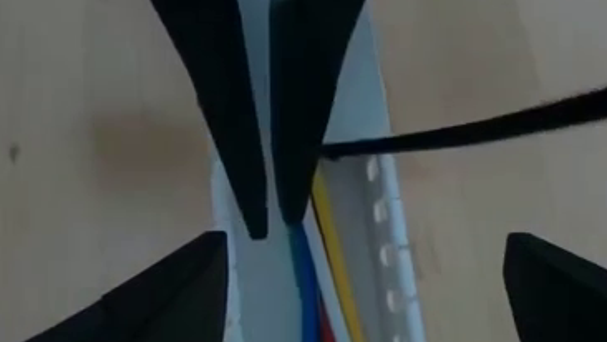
Hey, is the white strip at (x=327, y=286) within 17 cm of your fingertips right now?
1) No
2) Yes
2
